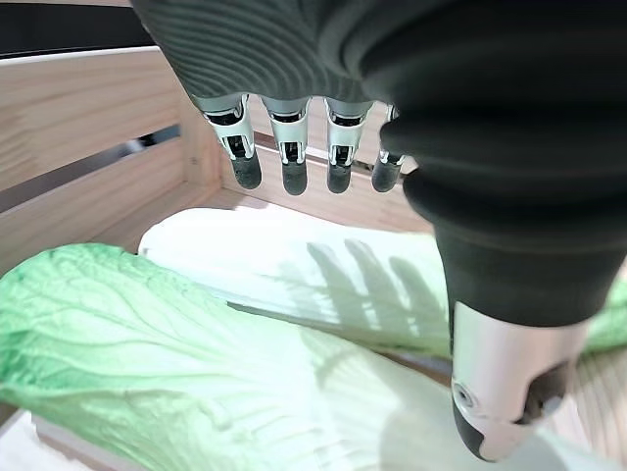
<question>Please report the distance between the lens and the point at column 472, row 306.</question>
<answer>about 7.4 cm</answer>
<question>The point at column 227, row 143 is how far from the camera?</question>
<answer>about 14.6 cm</answer>
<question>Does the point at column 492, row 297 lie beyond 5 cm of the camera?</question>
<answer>yes</answer>
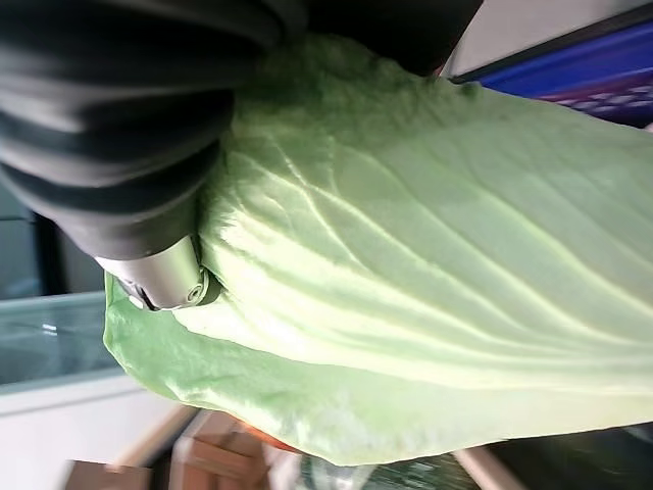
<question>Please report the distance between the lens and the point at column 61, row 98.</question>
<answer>about 4.3 cm</answer>
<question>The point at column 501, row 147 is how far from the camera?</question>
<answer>about 8.6 cm</answer>
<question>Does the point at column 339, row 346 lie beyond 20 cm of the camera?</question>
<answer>no</answer>
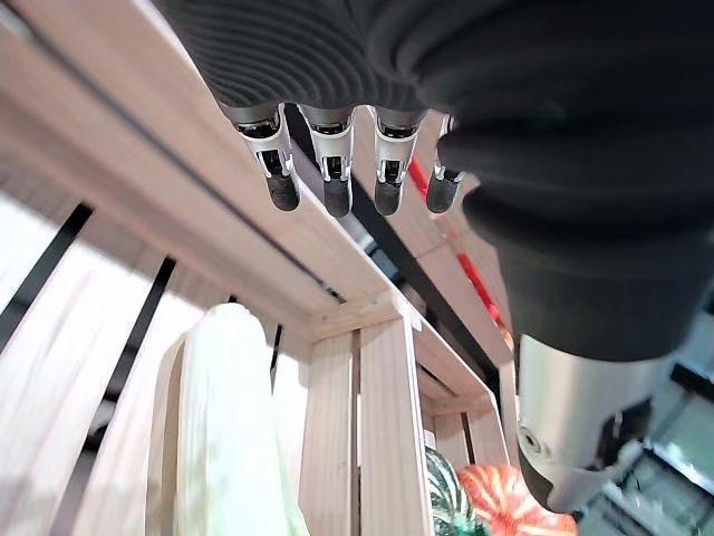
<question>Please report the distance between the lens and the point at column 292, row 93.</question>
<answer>about 8.3 cm</answer>
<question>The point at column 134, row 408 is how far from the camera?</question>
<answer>about 29.4 cm</answer>
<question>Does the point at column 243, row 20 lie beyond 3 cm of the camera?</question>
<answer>yes</answer>
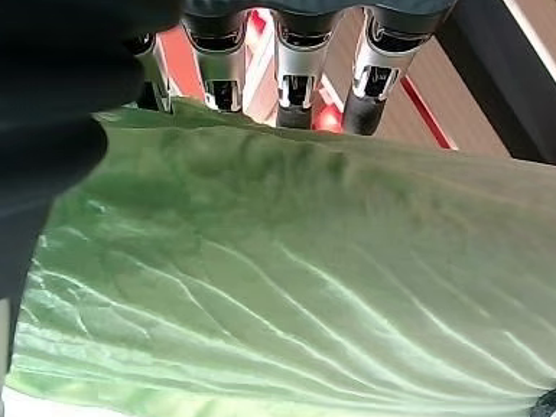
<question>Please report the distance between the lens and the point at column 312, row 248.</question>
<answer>about 12.1 cm</answer>
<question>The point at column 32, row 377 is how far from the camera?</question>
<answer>about 12.9 cm</answer>
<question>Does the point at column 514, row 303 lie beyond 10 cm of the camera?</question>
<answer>yes</answer>
